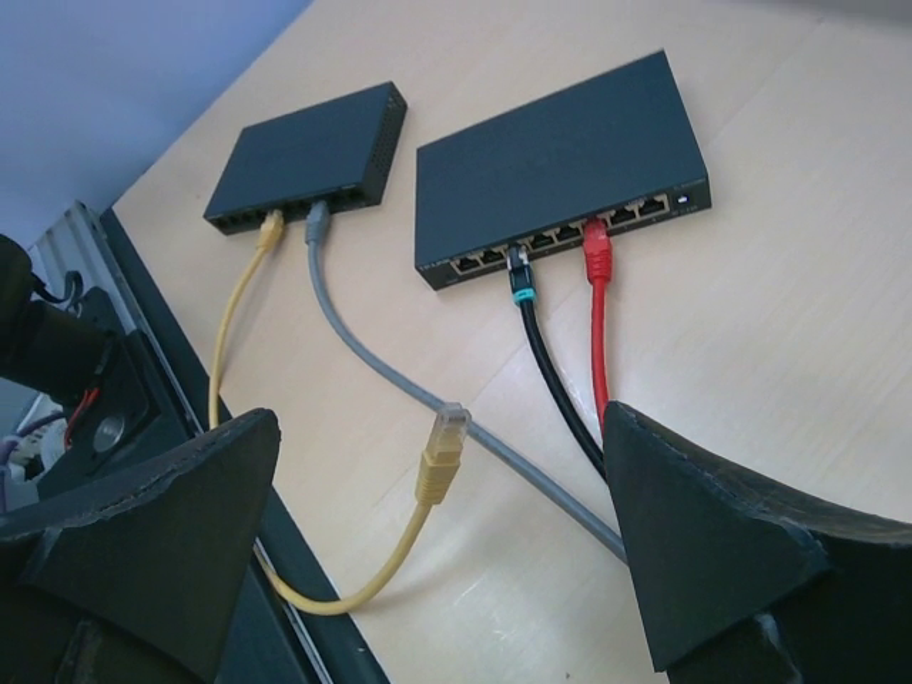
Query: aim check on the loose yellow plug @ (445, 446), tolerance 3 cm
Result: no
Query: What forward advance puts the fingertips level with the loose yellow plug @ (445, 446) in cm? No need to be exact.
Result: 2 cm
